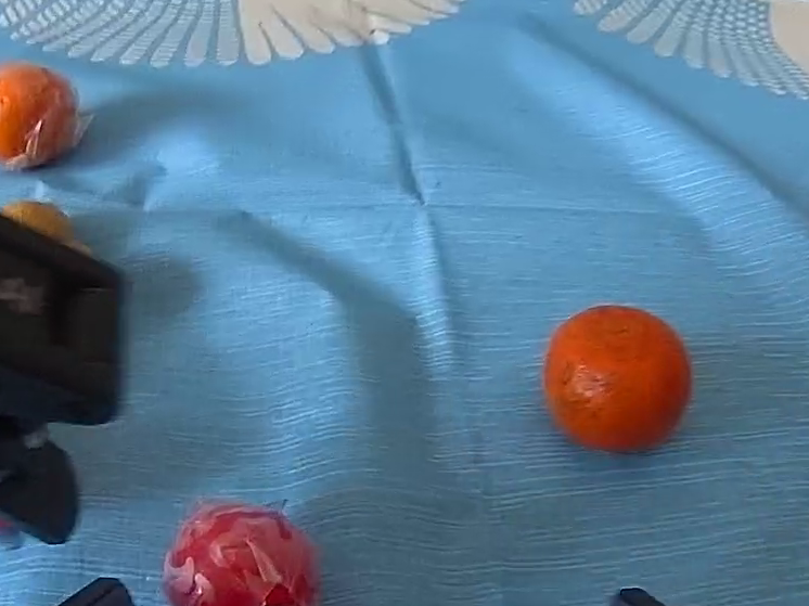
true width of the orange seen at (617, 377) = 0.037 metres
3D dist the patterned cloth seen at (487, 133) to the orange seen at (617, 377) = 0.145 metres
